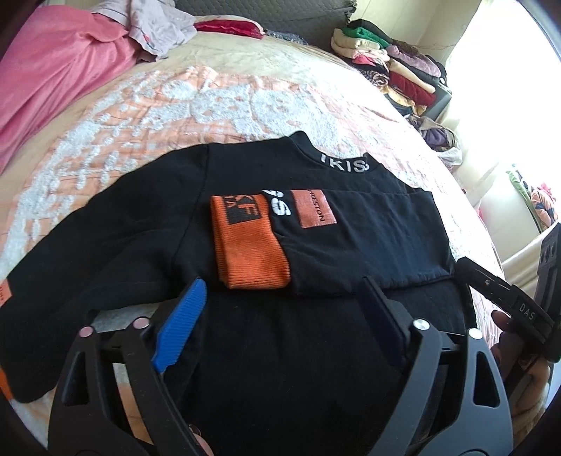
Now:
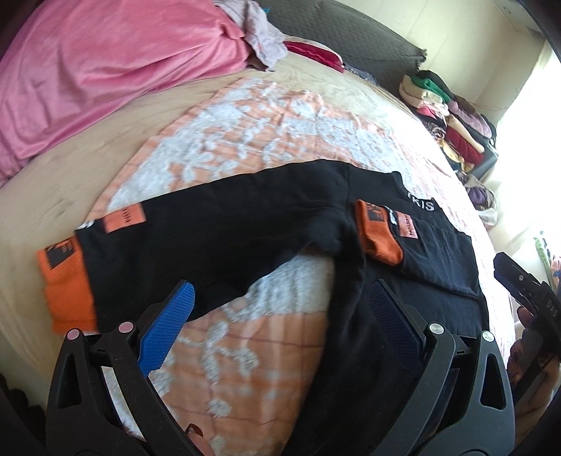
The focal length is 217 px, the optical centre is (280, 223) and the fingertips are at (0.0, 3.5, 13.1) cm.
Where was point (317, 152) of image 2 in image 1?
[172, 141]
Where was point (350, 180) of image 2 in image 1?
[209, 168]
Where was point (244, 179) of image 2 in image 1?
[70, 219]
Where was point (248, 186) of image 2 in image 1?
[73, 228]
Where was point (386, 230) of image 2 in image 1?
[263, 231]
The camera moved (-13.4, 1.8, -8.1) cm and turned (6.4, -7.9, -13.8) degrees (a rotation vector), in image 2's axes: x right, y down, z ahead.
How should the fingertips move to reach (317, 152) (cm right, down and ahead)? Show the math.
In image 1: (172, 141)
Lens distortion: too large to triangulate
Estimated depth ≈ 33.4 cm
Right of the camera ≈ 6.1 cm
Down from the camera ≈ -11.6 cm
From the fingertips = (right, down, depth) - fingertips = (6.1, -11.6, 33.4) - (0.0, 3.5, 13.1) = (6.1, -15.1, 20.3) cm
Between the fingers? no
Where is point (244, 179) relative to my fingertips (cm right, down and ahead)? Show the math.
In image 1: (70, 219)
Lens distortion: too large to triangulate
Estimated depth ≈ 24.5 cm
Right of the camera = (x - centre x) · depth / focal length = (244 - 280) · 24.5 / 217 = -4.1 cm
Down from the camera = (y - centre y) · depth / focal length = (179 - 223) · 24.5 / 217 = -5.0 cm
From the fingertips = (right, down, depth) - fingertips = (-4.1, -5.0, 24.5) - (0.0, 3.5, 13.1) = (-4.1, -8.5, 11.4) cm
Between the fingers? no
